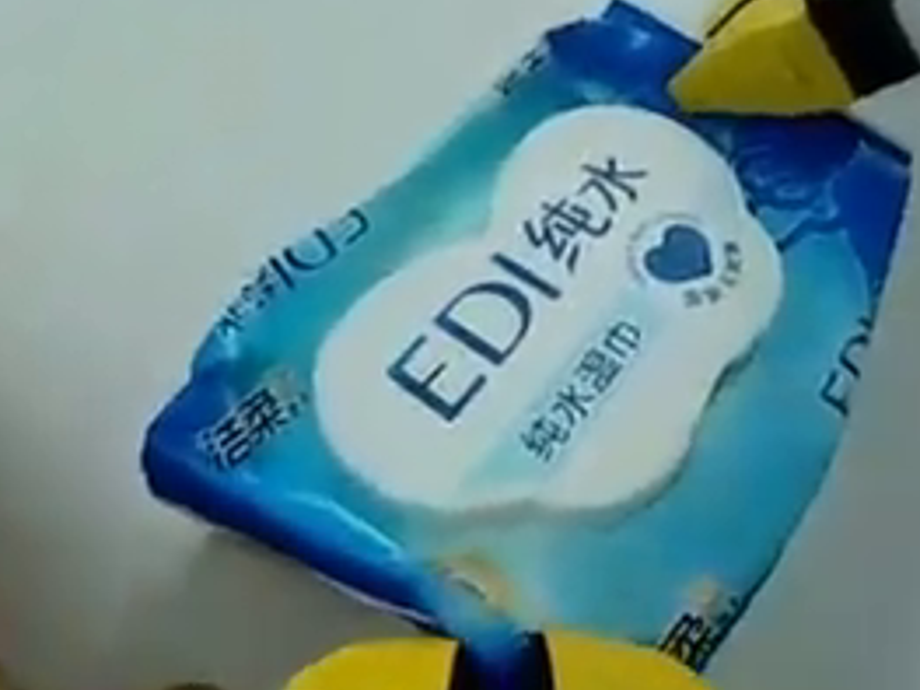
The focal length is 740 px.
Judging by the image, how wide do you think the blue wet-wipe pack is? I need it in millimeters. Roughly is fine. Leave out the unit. 115
